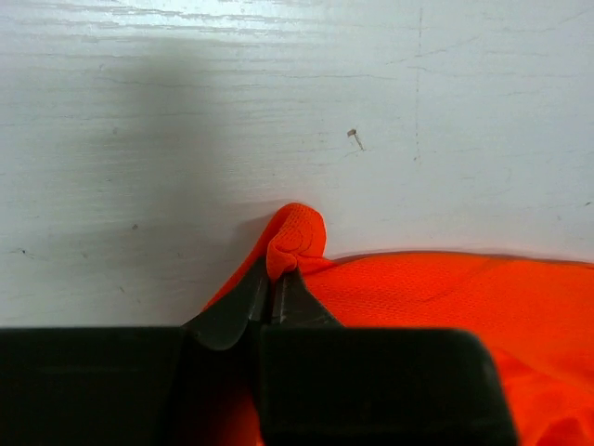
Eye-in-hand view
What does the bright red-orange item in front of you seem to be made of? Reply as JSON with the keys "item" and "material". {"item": "bright red-orange item", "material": "woven or knitted fabric"}
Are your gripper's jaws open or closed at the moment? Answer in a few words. Closed, or very nearly so.
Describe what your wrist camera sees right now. A bright red-orange piece of cloth lies on a pale, scuffed surface with a few small specks of debris on it. The dark jaws of the gripper come in from the bottom of the view, and a bunched-up bit of the cloth sticks up at their tips.
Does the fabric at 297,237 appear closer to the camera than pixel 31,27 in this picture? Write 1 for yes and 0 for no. 0
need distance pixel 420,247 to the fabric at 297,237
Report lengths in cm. 6.8 cm
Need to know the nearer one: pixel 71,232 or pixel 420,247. pixel 71,232
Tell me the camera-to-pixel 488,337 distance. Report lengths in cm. 19.5 cm
